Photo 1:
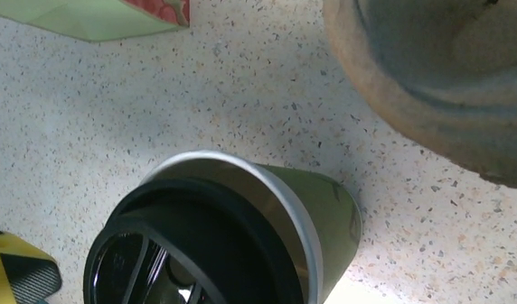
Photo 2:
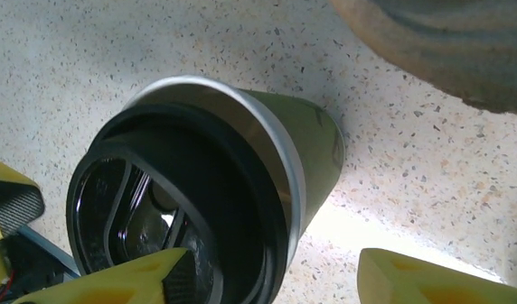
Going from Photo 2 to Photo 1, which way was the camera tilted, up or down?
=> up
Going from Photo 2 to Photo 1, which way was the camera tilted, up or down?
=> up
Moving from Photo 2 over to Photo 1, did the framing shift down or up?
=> up
